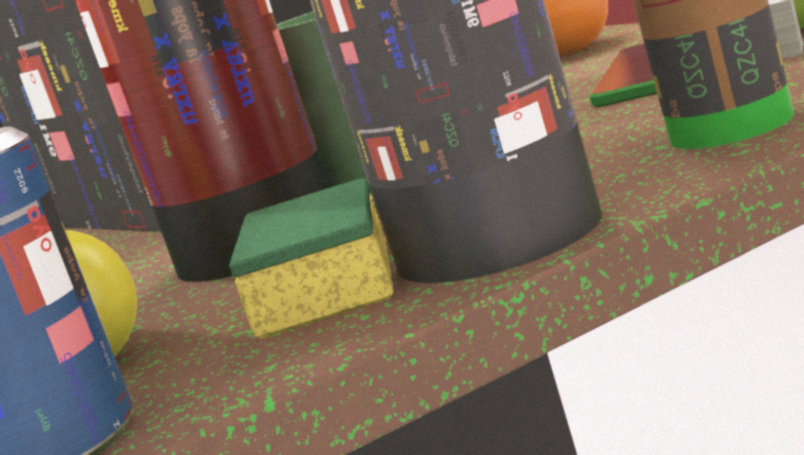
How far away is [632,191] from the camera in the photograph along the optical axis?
528 millimetres

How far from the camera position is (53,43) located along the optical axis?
772 millimetres

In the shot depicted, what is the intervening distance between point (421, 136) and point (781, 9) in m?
0.307

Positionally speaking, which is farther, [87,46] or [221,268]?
[87,46]

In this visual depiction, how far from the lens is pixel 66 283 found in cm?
41.2

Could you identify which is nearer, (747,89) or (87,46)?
(747,89)

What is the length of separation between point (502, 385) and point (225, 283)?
79.9 cm

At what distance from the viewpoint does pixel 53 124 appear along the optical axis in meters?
0.825

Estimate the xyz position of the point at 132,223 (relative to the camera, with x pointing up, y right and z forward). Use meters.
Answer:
(0.003, -0.170, 0.787)

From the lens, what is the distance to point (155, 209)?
2.006ft

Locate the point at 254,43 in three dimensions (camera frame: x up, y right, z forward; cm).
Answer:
(8.7, -6.9, 58.7)

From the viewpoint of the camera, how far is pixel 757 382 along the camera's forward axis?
1.834 metres

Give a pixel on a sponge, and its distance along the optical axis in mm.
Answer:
(311, 259), 479 mm

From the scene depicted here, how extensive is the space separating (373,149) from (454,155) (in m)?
0.036

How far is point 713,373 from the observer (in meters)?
1.910

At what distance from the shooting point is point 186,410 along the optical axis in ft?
1.422

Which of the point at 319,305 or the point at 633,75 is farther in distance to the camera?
the point at 633,75

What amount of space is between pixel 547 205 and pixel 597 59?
428mm
